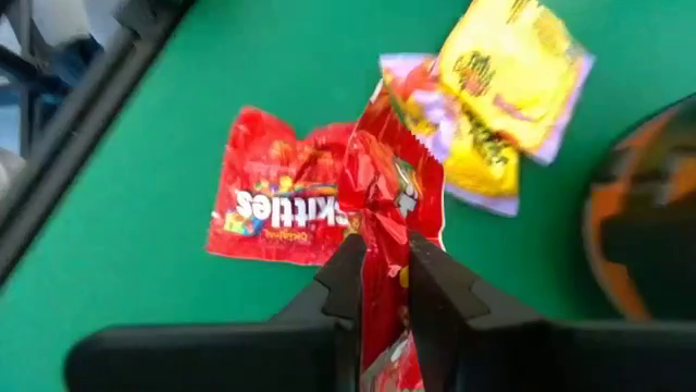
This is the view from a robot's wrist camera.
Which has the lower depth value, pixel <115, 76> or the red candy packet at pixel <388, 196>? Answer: the red candy packet at pixel <388, 196>
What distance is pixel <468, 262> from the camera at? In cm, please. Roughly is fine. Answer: 18 cm
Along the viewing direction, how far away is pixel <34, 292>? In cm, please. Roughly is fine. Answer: 15 cm
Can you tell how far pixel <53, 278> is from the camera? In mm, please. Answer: 156 mm
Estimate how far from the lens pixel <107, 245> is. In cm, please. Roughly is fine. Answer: 16 cm
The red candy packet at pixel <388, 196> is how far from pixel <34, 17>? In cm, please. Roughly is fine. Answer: 113 cm
